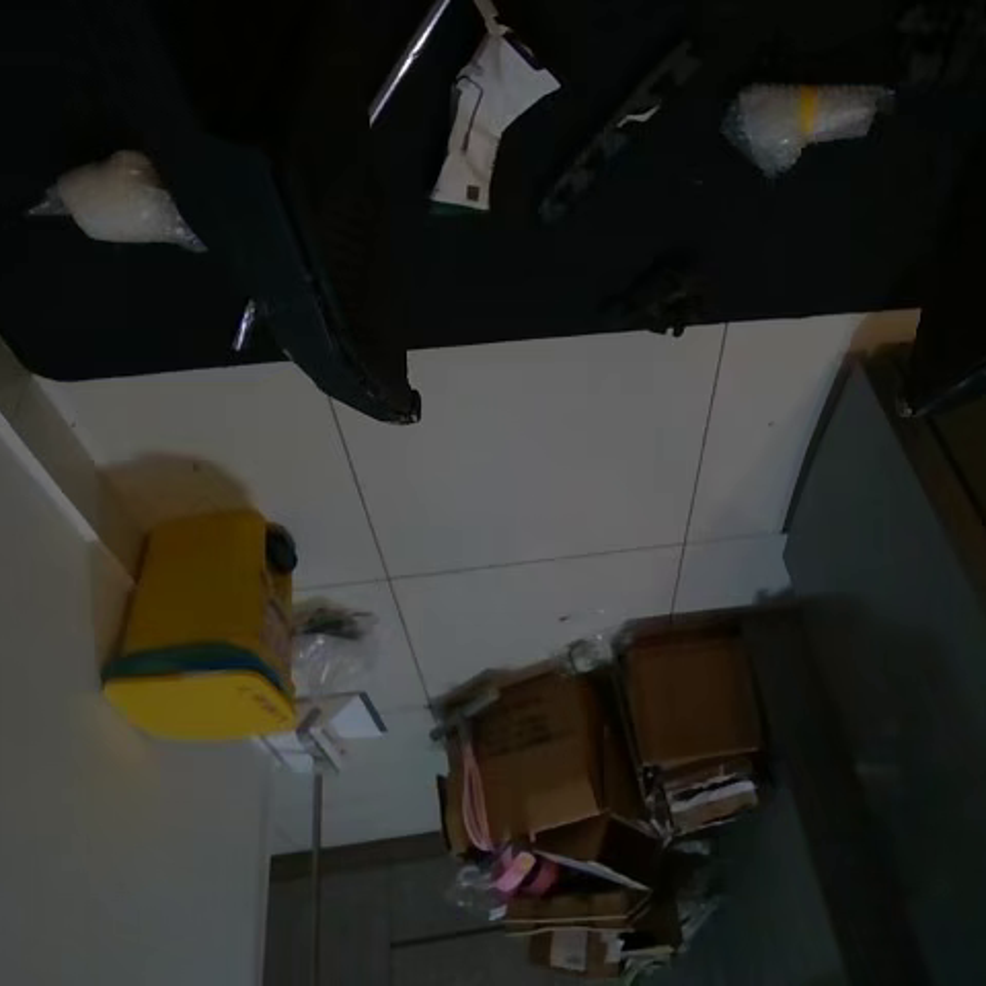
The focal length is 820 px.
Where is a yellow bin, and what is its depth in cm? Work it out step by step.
Position in the image: (202, 668)
Edge pixels: (128, 625), (290, 625)
Size in the image = 290 - 128 = 162 px
Physical size: about 21.7 cm
Depth = focal length * physical size / size in the image = 820 * 21.7 / 162 = 109.8 cm
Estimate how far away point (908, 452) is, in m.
0.997
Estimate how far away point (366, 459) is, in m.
1.167
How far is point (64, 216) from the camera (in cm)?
81.2
